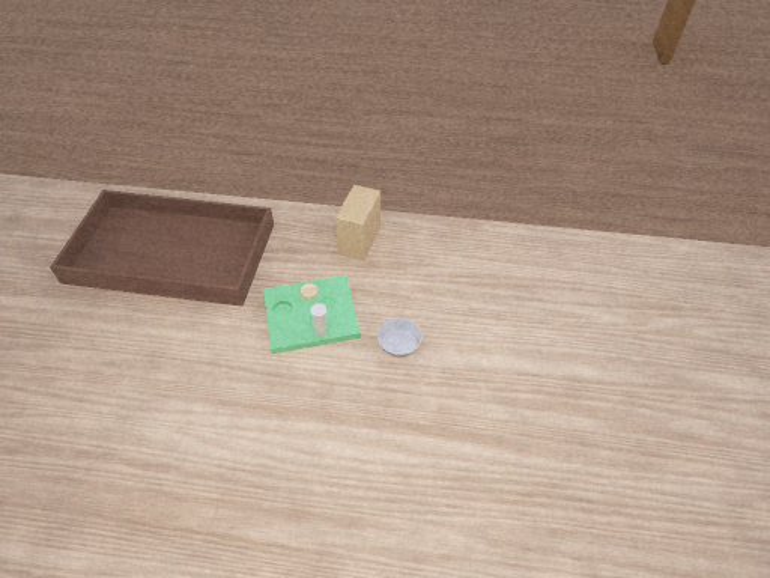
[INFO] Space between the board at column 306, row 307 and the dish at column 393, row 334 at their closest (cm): 3
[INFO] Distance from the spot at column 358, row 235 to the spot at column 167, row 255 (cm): 36
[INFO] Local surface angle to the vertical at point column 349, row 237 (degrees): 0
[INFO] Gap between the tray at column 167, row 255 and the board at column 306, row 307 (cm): 3
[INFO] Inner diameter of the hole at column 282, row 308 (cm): 3
